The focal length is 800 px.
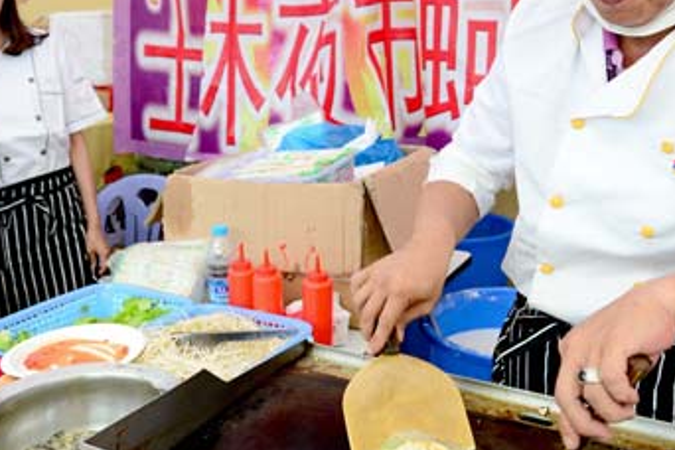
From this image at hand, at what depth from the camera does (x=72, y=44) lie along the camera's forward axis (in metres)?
4.36

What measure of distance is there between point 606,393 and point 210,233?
5.47 ft

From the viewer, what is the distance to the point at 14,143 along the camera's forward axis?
118 inches

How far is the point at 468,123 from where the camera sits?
64.7 inches

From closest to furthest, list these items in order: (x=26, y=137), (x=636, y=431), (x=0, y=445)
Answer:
(x=636, y=431), (x=0, y=445), (x=26, y=137)

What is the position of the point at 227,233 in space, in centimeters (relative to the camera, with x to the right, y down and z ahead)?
(-32, 2, 236)

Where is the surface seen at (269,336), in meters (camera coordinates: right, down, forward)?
(-0.15, 0.25, 1.83)

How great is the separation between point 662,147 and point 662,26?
197 mm

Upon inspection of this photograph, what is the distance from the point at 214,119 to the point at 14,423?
2.25 m

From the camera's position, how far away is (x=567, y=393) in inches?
37.6

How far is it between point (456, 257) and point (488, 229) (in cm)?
58

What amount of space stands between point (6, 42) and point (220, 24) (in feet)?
2.83

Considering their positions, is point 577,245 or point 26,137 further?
point 26,137

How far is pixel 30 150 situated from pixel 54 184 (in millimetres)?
177

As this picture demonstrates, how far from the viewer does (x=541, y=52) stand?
1474mm

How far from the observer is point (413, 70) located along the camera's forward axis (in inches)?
119

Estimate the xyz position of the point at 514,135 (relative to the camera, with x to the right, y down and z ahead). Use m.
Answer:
(0.35, -0.18, 1.54)

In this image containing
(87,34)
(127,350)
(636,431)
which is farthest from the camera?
(87,34)

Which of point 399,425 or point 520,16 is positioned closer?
point 399,425

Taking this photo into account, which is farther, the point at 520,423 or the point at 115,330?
the point at 115,330

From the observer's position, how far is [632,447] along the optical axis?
45.9 inches

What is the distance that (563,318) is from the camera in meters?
1.49

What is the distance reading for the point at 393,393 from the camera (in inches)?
49.6
